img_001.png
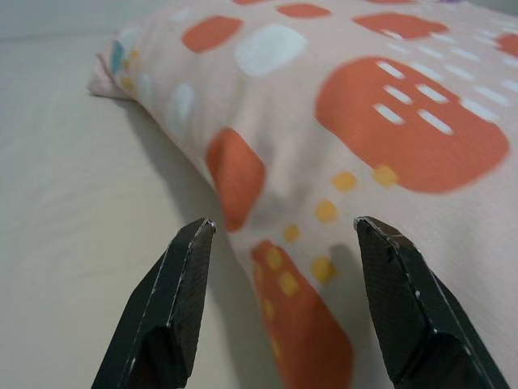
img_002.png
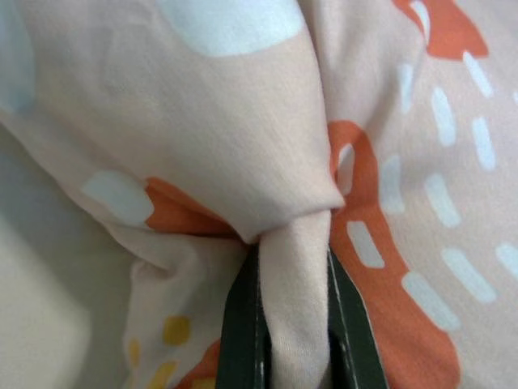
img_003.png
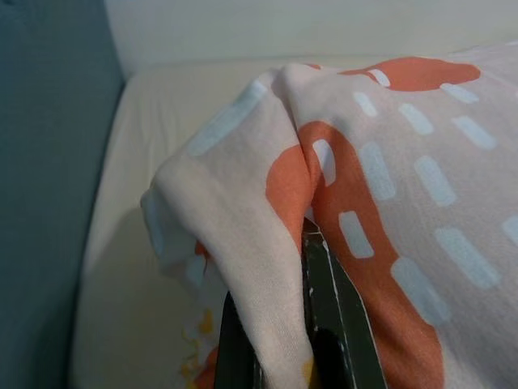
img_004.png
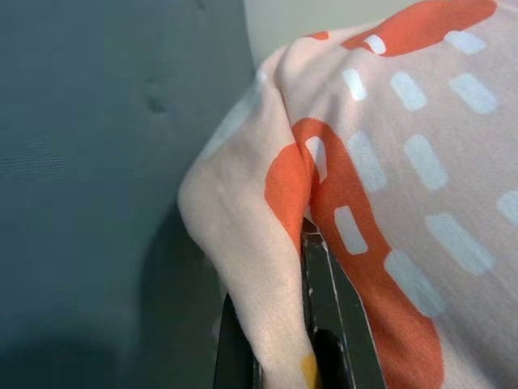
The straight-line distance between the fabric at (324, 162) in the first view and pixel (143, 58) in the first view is twenty-seven centimetres.
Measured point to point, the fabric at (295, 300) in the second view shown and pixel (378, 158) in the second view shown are five centimetres apart.
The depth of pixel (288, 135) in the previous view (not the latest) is eleven centimetres.
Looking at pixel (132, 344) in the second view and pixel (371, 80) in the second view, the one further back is pixel (132, 344) in the second view.
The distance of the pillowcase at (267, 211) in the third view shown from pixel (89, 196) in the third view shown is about fifty-three centimetres.
